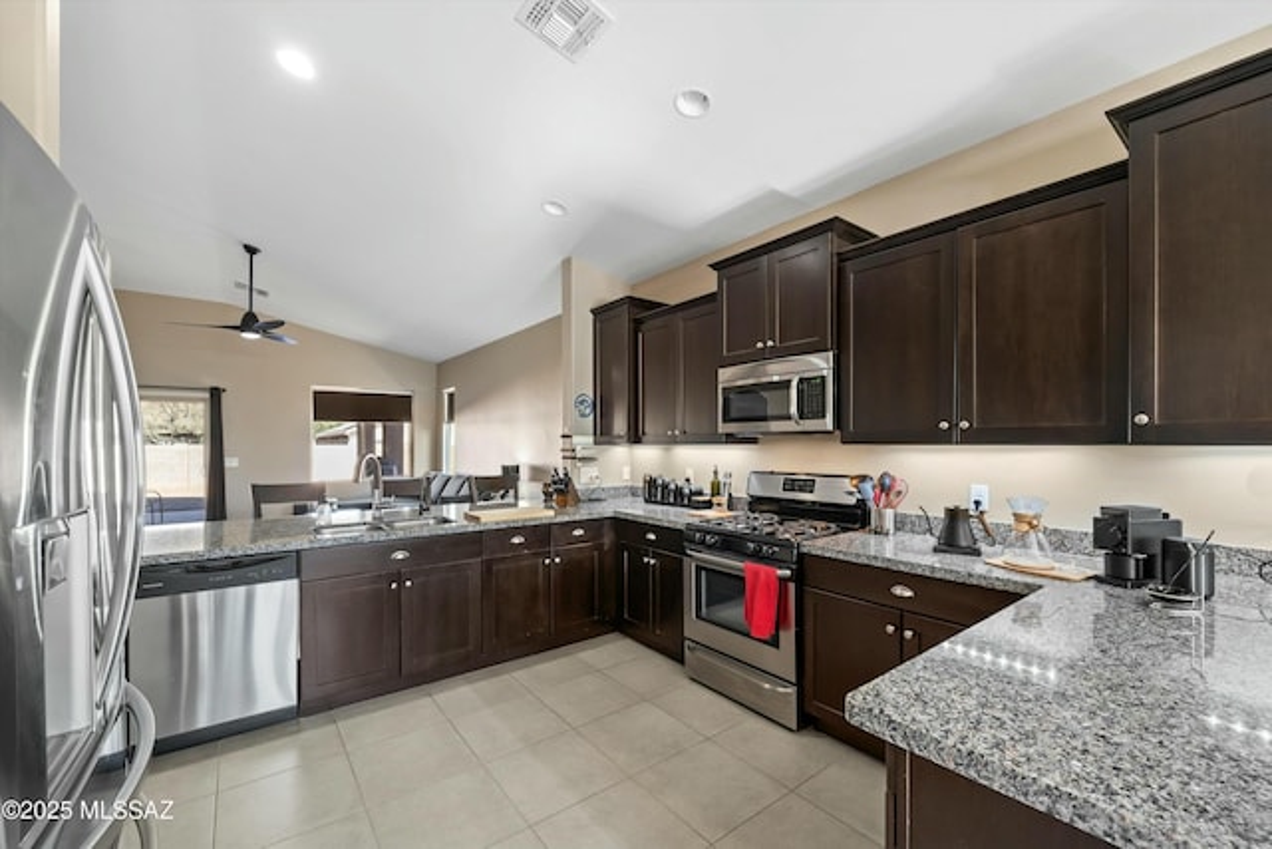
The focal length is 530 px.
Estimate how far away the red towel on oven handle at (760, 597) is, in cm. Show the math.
Edges: (762, 564), (763, 641)
Physical size ≈ 38.1 cm
Size in the image = √((763 - 762)² + (641 - 564)²) = 77 px
Depth = focal length · physical size / size in the image = 530 · 38.1 / 77 = 262.2 cm
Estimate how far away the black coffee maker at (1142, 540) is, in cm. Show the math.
Edges: (1092, 535), (1182, 535)
Physical size ≈ 30.2 cm
Size in the image = 1182 - 1092 = 90 px
Depth = focal length · physical size / size in the image = 530 · 30.2 / 90 = 177.8 cm
